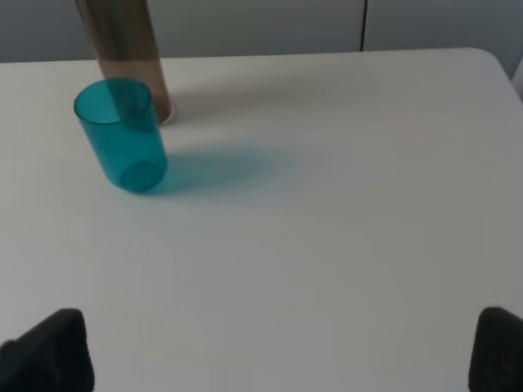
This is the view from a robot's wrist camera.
Give a pixel on a teal cup, and its distance along the optical axis in metres. (123, 135), 0.42 meters
